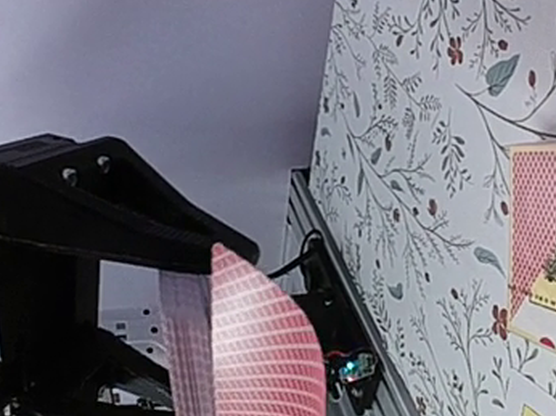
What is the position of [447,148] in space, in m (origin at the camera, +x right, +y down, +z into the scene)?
(0.106, -0.037, 0.330)

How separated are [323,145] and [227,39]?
158mm

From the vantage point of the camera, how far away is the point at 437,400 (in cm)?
35.6

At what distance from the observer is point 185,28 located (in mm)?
564

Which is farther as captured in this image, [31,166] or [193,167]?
[193,167]

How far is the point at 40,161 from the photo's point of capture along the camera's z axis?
0.158 meters

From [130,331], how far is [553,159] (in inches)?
14.70

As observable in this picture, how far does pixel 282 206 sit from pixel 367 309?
0.277 meters

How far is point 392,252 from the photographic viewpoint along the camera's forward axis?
0.422 meters

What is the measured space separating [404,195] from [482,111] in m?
0.117

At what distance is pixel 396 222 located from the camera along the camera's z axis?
410mm

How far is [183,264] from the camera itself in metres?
0.157

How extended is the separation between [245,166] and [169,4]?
0.739 ft

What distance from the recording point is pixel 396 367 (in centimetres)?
42.2

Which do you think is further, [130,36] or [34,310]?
[130,36]

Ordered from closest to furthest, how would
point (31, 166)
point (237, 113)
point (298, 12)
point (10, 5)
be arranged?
point (31, 166), point (10, 5), point (298, 12), point (237, 113)

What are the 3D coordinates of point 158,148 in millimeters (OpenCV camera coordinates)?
(-143, -70, 642)

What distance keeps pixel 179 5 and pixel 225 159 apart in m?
0.201

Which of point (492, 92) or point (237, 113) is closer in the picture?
point (492, 92)

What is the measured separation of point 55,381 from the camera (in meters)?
0.190

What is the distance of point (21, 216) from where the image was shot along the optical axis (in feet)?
0.489

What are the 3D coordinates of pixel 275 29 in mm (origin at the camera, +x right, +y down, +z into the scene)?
(-4, -197, 585)

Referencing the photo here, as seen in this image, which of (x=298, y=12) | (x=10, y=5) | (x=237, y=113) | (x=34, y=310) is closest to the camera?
(x=34, y=310)
